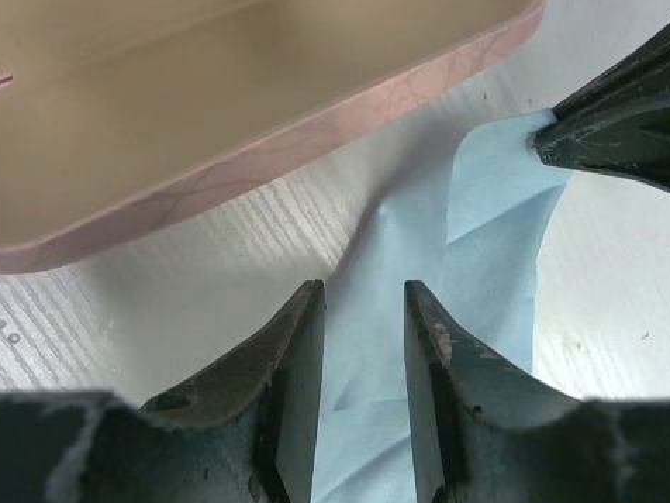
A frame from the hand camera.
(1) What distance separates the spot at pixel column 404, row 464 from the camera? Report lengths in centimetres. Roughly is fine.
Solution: 19
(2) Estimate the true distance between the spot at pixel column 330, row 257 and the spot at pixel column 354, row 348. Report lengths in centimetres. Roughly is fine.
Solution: 3
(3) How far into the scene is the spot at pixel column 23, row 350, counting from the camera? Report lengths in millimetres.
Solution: 147
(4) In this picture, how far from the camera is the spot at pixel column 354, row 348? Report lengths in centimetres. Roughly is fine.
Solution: 18
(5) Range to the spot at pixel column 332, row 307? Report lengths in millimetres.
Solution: 177
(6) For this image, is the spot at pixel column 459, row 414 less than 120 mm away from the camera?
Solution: Yes
